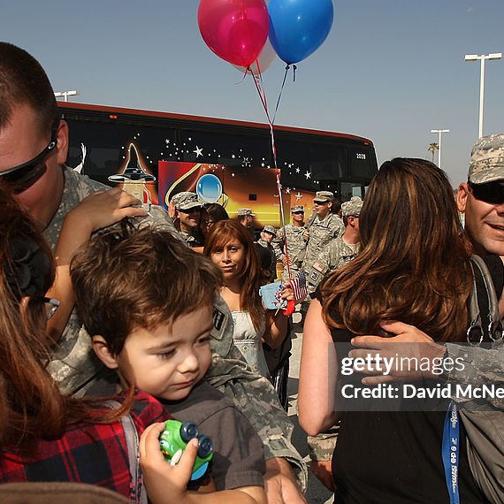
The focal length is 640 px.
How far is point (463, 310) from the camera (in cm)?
128.1
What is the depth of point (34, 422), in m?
0.769
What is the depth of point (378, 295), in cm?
134.3
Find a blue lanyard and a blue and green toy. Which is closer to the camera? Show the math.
Blue lanyard: at (454, 481), depth ≈ 122.7 cm
Blue and green toy: at (179, 441), depth ≈ 86.8 cm
Depths: 86.8 < 122.7
Closer to the camera: blue and green toy
